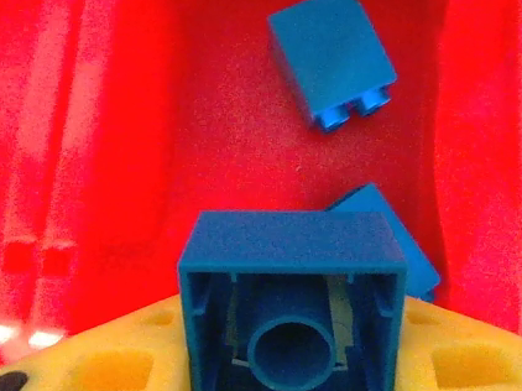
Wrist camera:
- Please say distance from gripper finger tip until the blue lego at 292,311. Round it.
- 2 cm
